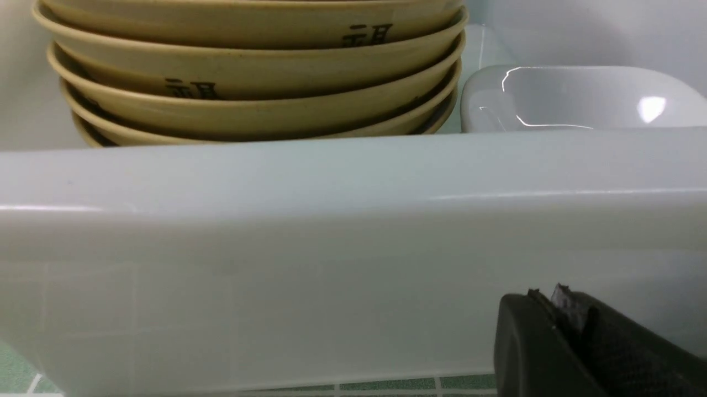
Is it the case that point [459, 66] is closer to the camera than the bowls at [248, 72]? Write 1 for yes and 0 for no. 0
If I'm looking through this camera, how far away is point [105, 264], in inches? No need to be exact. Around 5 in.
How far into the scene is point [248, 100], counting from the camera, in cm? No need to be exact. It's roughly 20 cm from the lens.
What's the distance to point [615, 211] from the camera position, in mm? Roughly 125 mm from the viewpoint.
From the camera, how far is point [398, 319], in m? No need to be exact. Its depth is about 0.16 m.
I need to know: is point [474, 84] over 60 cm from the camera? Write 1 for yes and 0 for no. 0
